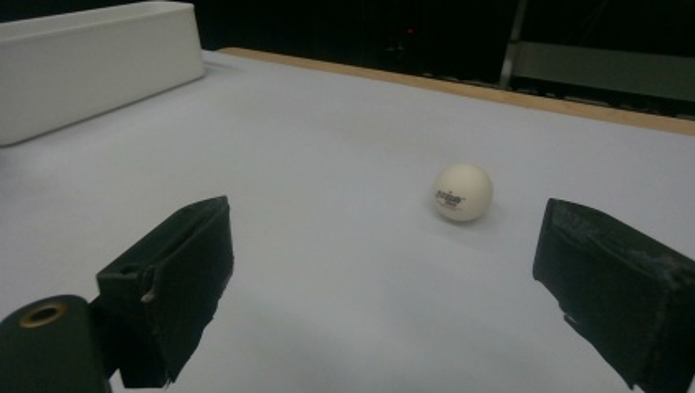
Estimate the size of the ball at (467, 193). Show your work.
True size ≈ 3.8 cm
Opposite edges: (433, 193), (492, 193)
Size in the image = 492 − 433 = 59 px
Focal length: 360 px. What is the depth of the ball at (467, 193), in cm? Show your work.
Distance = focal length × true size / size in the image = 360 × 3.8 / 59 = 23.2 cm
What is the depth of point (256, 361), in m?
0.17
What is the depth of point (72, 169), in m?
0.32
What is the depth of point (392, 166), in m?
0.31
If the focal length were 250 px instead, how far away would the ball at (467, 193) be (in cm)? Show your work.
Distance = focal length × true size / size in the image = 250 × 3.8 / 59 = 16.1 cm
